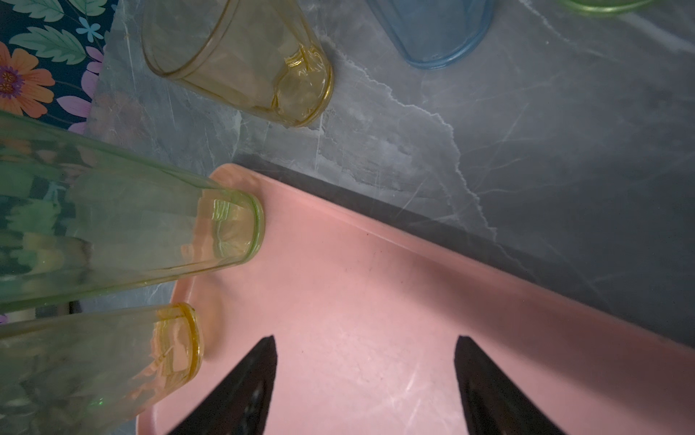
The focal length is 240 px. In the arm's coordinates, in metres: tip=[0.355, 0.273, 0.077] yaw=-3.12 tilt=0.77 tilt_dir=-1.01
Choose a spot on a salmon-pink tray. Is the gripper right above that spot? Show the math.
Salmon-pink tray: at (365, 299)
Where the gripper would land: (404, 315)
Error right in the picture: about -0.026 m
Error up in the picture: about 0.007 m
Picture right, in the arm's axes = (cos(yaw), sin(yaw)) = (cos(-3.12), sin(-3.12)) = (-1.000, -0.022)
Picture up, in the arm's axes = (-sin(yaw), cos(yaw)) = (0.022, -1.000)
Move = error right * picture right + error up * picture up = -0.026 * (-1.000, -0.022) + 0.007 * (0.022, -1.000) = (0.026, -0.006) m
Target = tip + move = (0.355, 0.273) + (0.026, -0.006) = (0.381, 0.267) m
Distance to move = sqrt(0.026^2 + (-0.006)^2) = 0.027 m
Lined up (within 0.02 m)? 0.027 >= 0.02, so no
